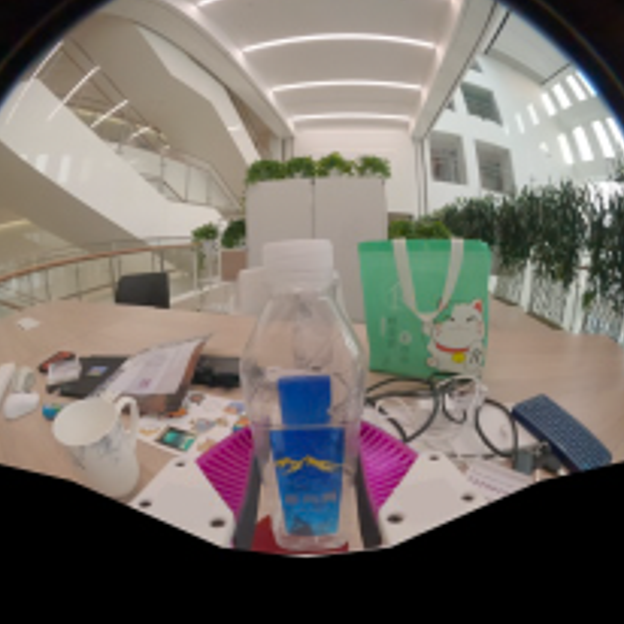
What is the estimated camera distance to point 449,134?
469.6cm

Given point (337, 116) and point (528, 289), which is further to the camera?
point (337, 116)

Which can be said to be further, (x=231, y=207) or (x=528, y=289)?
(x=231, y=207)

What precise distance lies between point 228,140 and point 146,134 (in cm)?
186.4

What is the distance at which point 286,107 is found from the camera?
5.237m

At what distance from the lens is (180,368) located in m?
0.426

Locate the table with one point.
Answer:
(28, 343)

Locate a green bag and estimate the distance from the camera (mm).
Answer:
(425, 304), 429 mm

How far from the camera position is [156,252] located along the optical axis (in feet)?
12.602

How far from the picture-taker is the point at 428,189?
5.631 m

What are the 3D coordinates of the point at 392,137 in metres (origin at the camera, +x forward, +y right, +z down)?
(5.742, 2.177, -4.700)

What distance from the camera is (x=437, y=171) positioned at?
17.531 ft

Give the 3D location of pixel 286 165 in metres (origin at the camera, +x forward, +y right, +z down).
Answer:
(2.637, -0.282, -1.651)

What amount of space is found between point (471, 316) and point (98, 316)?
1309 mm

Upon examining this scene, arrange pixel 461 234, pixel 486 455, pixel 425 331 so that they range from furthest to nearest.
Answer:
pixel 461 234 > pixel 425 331 > pixel 486 455

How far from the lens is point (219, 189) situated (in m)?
5.515

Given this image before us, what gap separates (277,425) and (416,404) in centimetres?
33.6

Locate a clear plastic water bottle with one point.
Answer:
[304,389]

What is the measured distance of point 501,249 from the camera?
107.50 inches

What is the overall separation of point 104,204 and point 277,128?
203.35 inches
